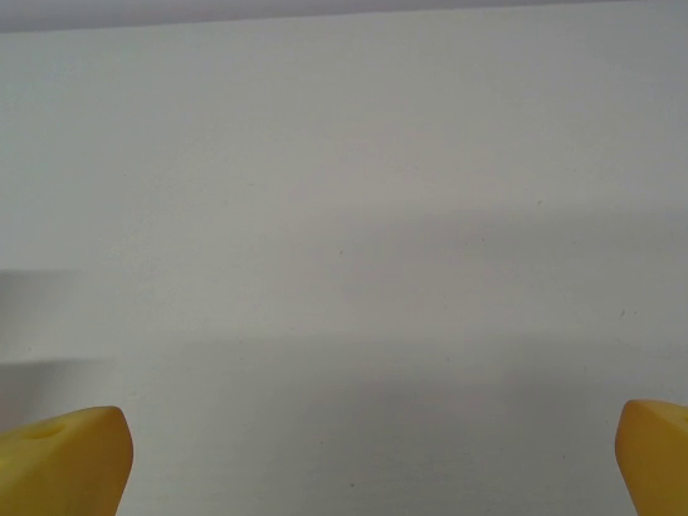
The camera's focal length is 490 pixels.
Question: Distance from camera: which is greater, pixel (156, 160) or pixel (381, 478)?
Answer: pixel (156, 160)

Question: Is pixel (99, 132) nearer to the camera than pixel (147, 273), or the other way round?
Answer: pixel (147, 273)

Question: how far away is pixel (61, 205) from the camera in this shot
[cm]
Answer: roughly 30.9 cm

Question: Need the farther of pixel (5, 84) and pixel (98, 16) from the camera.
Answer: pixel (98, 16)

